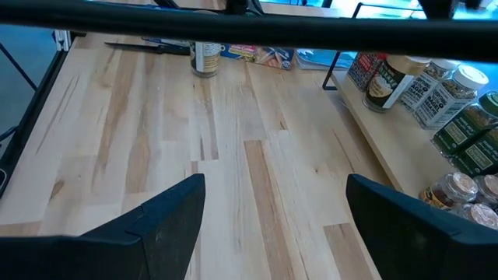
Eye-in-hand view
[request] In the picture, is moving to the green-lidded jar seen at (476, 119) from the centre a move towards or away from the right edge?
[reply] towards
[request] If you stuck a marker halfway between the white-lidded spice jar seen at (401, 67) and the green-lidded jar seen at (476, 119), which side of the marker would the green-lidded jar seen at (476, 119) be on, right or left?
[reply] right
